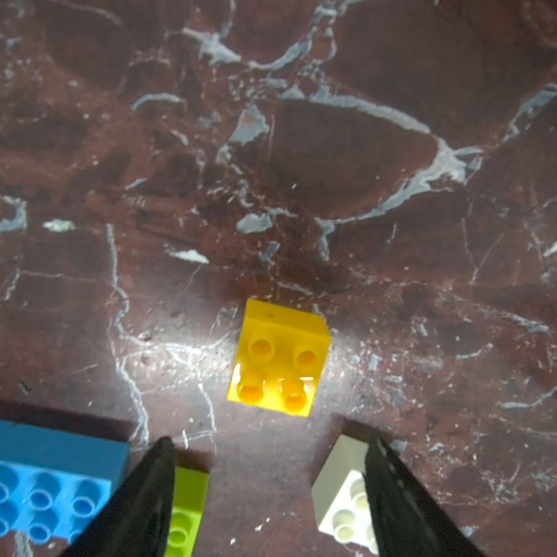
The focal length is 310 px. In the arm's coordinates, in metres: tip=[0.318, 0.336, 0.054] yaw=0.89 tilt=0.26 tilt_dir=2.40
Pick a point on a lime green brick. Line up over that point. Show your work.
Lime green brick: pixel (191, 482)
Going straight down, the gripper lands at: (270, 408)
Gap right in the picture ≈ -0.035 m
Gap up in the picture ≈ -0.046 m
Picture right, in the arm's axes = (cos(yaw), sin(yaw)) = (cos(0.89), sin(0.89)) = (0.629, 0.777)
Picture up, in the arm's axes = (-sin(yaw), cos(yaw)) = (-0.777, 0.629)
Move = gap right × picture right + gap up × picture up = -0.035 × (0.629, 0.777) + (-0.046) × (-0.777, 0.629) = (0.014, -0.056) m
Target = tip + move = (0.318, 0.336) + (0.014, -0.056) = (0.332, 0.280) m
Length of the move = √(0.014² + (-0.056)²) = 0.058 m
Already lined up (within 0.02 m)? 0.058 ≥ 0.02, so no
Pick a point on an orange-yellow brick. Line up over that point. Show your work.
Orange-yellow brick: pixel (284, 337)
Going straight down, the gripper lands at: (270, 408)
Gap right in the picture ≈ 0.005 m
Gap up in the picture ≈ 0.026 m
Picture right, in the arm's axes = (cos(yaw), sin(yaw)) = (cos(0.89), sin(0.89)) = (0.629, 0.777)
Picture up, in the arm's axes = (-sin(yaw), cos(yaw)) = (-0.777, 0.629)
Move = gap right × picture right + gap up × picture up = 0.005 × (0.629, 0.777) + 0.026 × (-0.777, 0.629) = (-0.017, 0.020) m
Target = tip + move = (0.318, 0.336) + (-0.017, 0.020) = (0.301, 0.356) m
Length of the move = √((-0.017)² + 0.020²) = 0.026 m
Already lined up (within 0.02 m)? 0.026 ≥ 0.02, so no
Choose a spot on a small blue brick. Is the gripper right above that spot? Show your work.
Small blue brick: pixel (33, 480)
Going straight down, the gripper lands at: (270, 408)
Gap right in the picture ≈ -0.093 m
Gap up in the picture ≈ -0.031 m
Picture right, in the arm's axes = (cos(yaw), sin(yaw)) = (cos(0.89), sin(0.89)) = (0.629, 0.777)
Picture up, in the arm's axes = (-sin(yaw), cos(yaw)) = (-0.777, 0.629)
Move = gap right × picture right + gap up × picture up = -0.093 × (0.629, 0.777) + (-0.031) × (-0.777, 0.629) = (-0.034, -0.092) m
Target = tip + move = (0.318, 0.336) + (-0.034, -0.092) = (0.284, 0.244) m
Length of the move = √((-0.034)² + (-0.092)²) = 0.098 m
Lined up (within 0.02 m)? 0.098 ≥ 0.02, so no
